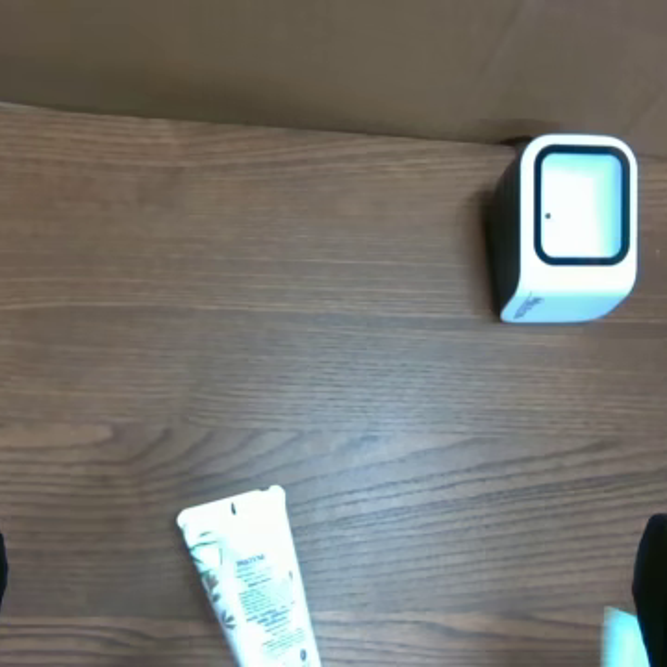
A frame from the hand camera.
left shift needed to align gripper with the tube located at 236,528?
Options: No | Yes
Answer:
Yes
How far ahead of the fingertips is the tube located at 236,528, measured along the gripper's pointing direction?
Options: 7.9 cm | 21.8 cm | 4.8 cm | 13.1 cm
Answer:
21.8 cm
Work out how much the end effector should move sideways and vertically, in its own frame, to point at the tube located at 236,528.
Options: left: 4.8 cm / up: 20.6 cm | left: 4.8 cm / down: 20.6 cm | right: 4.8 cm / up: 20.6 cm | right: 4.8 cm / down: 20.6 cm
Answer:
left: 4.8 cm / down: 20.6 cm
